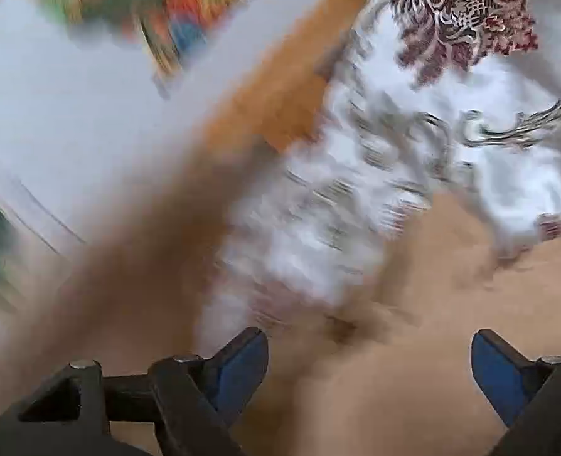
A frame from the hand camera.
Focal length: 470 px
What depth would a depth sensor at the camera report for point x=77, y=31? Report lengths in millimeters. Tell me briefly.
649 mm.
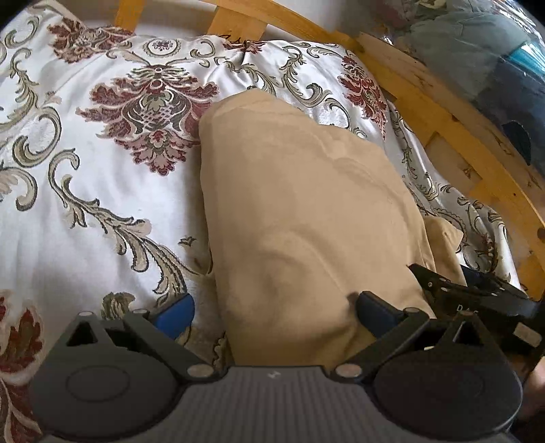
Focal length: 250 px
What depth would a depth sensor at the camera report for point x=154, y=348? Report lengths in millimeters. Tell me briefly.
68 mm.
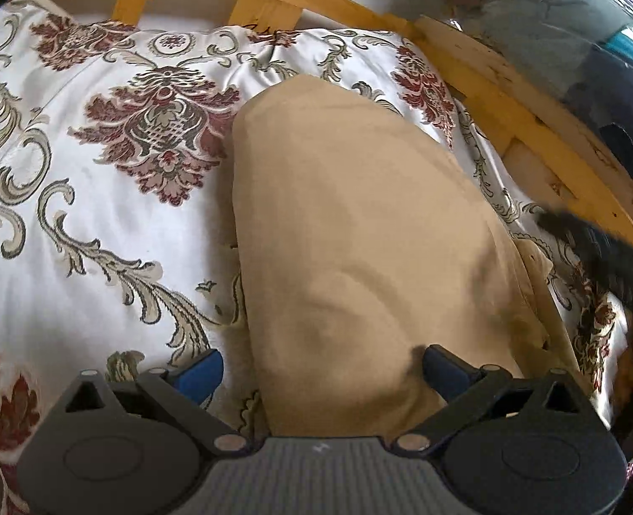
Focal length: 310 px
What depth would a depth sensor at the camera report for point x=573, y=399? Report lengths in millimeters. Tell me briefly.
60 mm.
